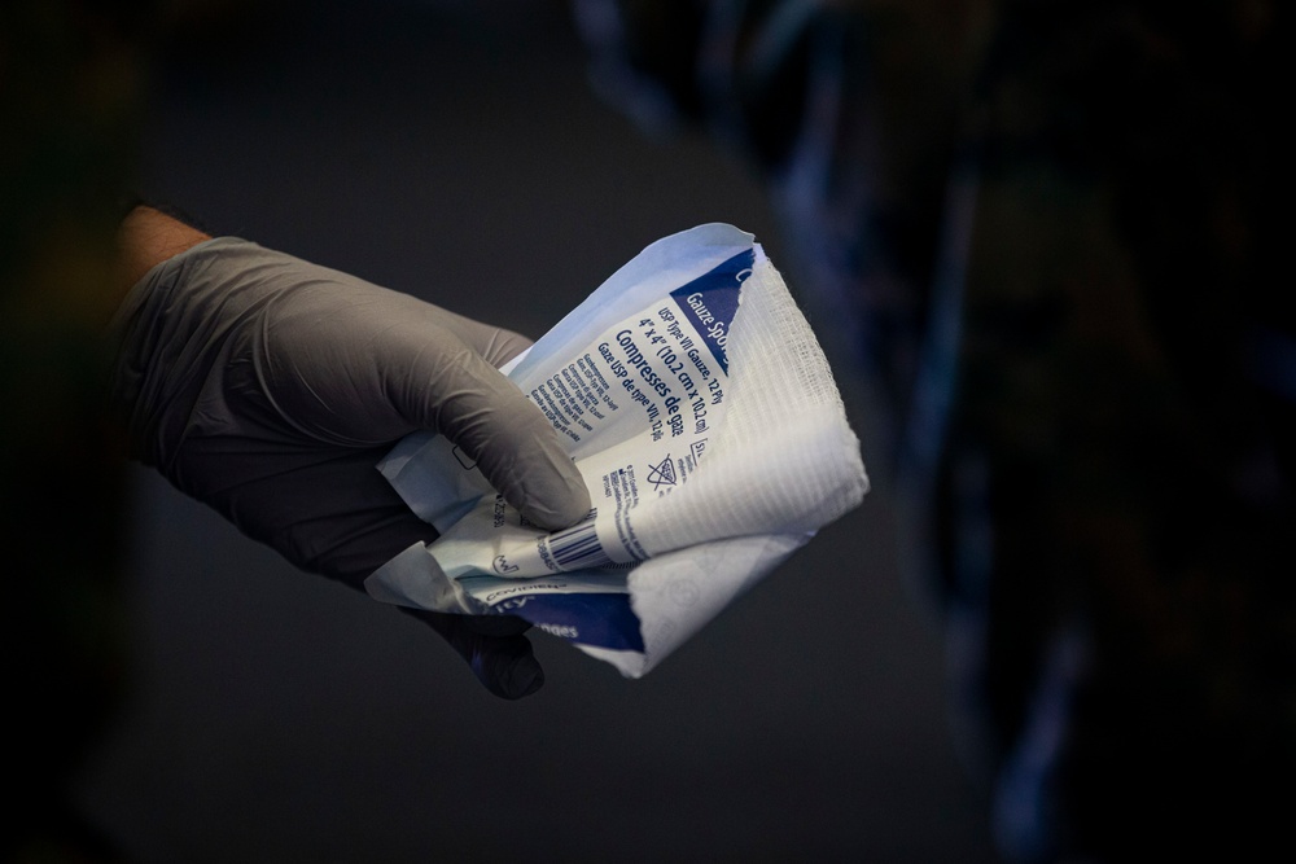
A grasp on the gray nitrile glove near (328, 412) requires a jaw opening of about 3.3 inches.
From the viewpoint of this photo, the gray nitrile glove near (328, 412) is 14.1 inches away.
